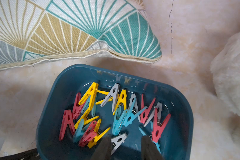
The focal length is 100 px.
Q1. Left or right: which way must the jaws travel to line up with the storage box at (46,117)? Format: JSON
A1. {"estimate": "left"}

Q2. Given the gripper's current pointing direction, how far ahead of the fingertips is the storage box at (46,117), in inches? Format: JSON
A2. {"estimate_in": 3.1}

